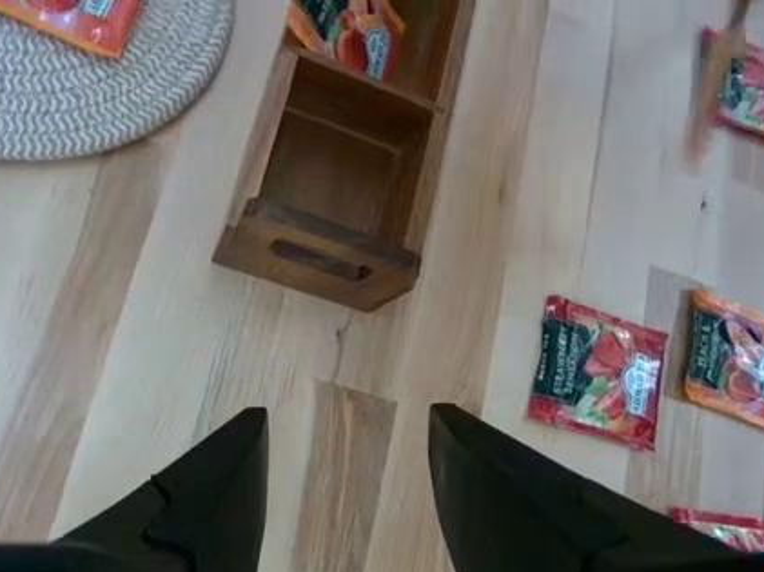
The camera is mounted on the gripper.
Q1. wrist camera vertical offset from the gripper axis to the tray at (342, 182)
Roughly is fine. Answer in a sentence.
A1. Shift 3cm up to line up.

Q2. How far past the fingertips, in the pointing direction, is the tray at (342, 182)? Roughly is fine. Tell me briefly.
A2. 19cm.

